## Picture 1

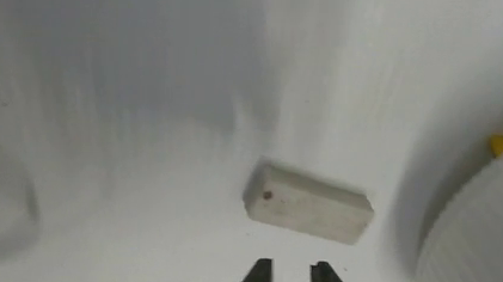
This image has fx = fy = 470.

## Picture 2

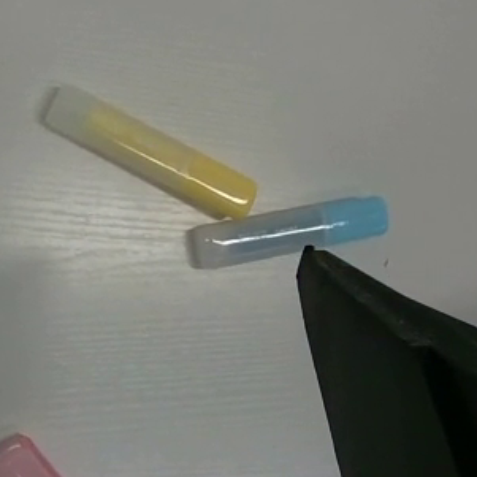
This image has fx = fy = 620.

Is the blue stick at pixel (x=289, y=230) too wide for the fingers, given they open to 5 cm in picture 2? no
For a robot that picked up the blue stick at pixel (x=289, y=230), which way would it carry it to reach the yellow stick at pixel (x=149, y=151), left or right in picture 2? left
